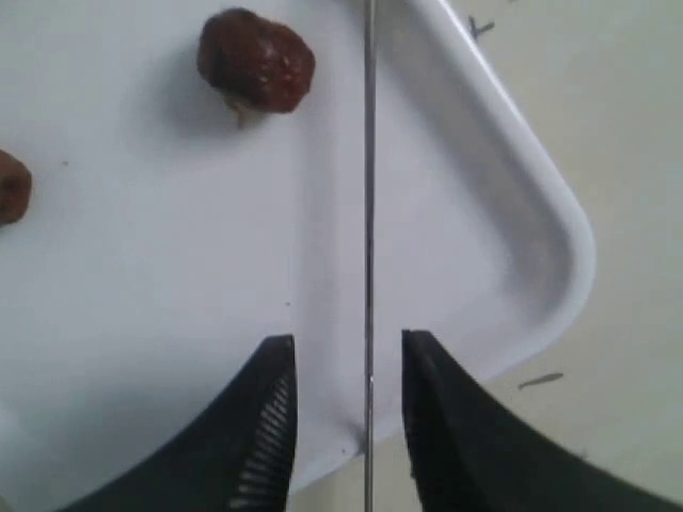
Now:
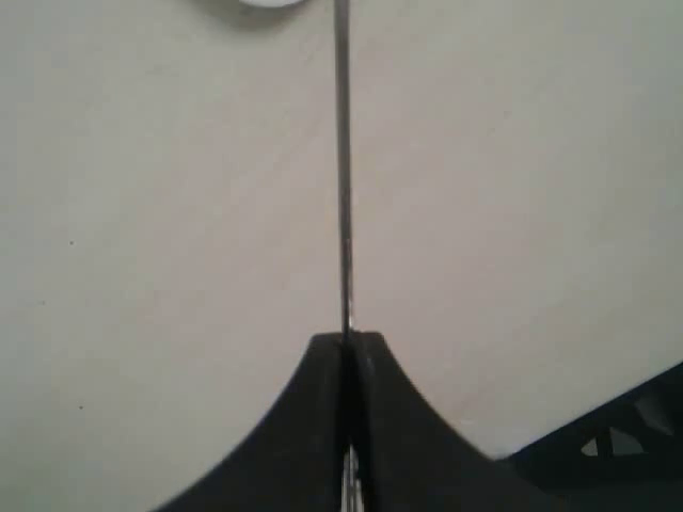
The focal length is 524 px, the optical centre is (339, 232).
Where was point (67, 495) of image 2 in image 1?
out of view
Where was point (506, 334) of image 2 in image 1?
out of view
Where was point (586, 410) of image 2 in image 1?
out of view
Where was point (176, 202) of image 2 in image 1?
out of view
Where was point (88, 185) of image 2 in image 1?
out of view
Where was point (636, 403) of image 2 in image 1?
out of view
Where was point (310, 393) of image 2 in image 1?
on the gripper
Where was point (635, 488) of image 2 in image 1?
out of view
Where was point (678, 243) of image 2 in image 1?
out of view
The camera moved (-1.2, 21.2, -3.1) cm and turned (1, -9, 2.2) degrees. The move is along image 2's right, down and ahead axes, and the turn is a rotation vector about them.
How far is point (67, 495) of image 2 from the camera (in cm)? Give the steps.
Match in image 1: out of view, so can't triangulate
Estimated depth ≈ 33.1 cm
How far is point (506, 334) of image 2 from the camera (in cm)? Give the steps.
Match in image 1: out of view, so can't triangulate
Estimated depth ≈ 25.0 cm
